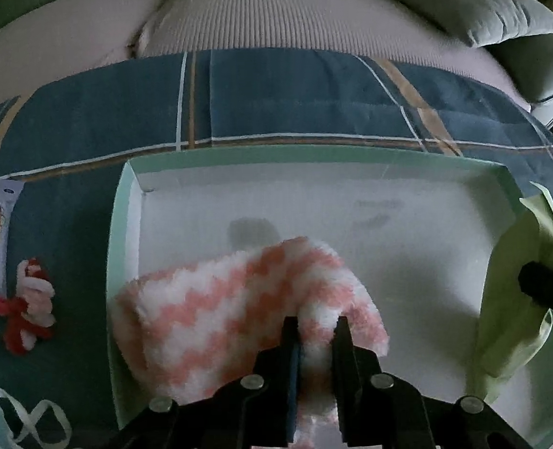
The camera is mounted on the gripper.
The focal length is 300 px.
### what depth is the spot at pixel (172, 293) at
9.4 centimeters

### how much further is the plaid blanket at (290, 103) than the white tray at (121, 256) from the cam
8.8 centimeters

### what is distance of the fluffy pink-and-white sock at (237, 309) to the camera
10.6 centimeters

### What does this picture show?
A dark gripper reaches over a fluffy pink-and-white fabric item in a shallow white tray with a pale green rim, set on a dark plaid cloth.

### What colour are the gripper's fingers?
Black

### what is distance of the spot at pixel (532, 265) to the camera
10.5 centimeters

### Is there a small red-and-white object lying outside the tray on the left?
Yes, on the cloth.

